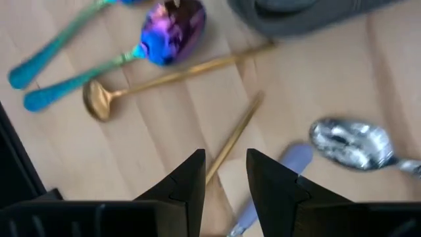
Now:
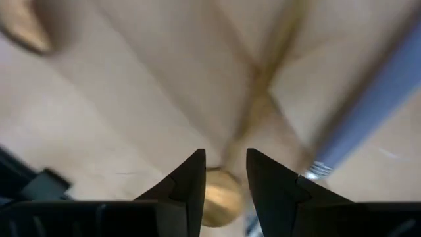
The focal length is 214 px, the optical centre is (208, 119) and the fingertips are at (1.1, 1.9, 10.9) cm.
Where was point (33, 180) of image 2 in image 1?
[42, 195]
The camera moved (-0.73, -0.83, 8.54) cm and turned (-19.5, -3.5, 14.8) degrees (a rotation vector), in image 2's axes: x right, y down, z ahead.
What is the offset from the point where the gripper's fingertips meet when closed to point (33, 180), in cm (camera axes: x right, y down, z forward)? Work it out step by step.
In image 1: (42, 195)
Lens distortion: small
With the camera's turn undone = (42, 195) rotated by (19.5, 3.5, -14.8) degrees = (87, 151)
Shift in x = 87 − 33 = 54 px
Pixels from centre = 87 − 208 = -121 px
Depth = (focal length × move right − pixels from centre × move ahead) / shift = (214 × (-0.73) − (-121) × 8.54) / 54 = (-156.22 − (-1033.34)) / 54 = 877.12 / 54 = 16.2 cm
Right of the camera ≈ -13.5 cm
Down from the camera ≈ 4.6 cm
Offset = (right, down, depth) − fingertips = (-13.5, 4.6, 16.2) − (1.1, 1.9, 10.9) = (-14.6, 2.7, 5.3) cm
Would closing now pinch that exact spot? no
